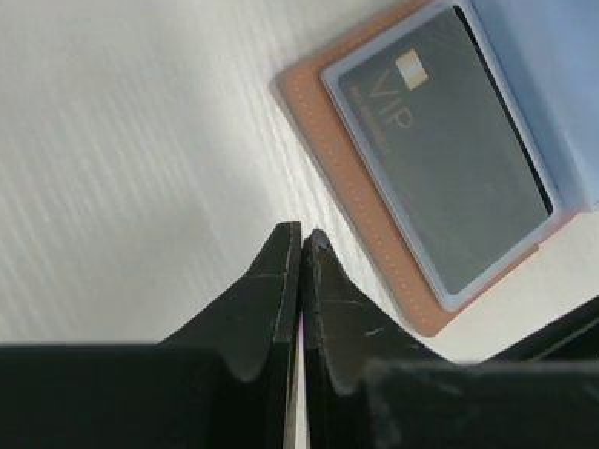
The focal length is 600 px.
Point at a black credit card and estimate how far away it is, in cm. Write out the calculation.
Pixel: (449, 162)
Edges: (392, 43), (500, 259)
Size in the image = √((500 − 392)² + (259 − 43)²) = 241 px
True size ≈ 8.5 cm
Depth = focal length × true size ÷ size in the image = 600 × 8.5 ÷ 241 = 21.2 cm
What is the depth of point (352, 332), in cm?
8.3
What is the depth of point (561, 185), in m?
0.222
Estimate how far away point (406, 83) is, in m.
0.197
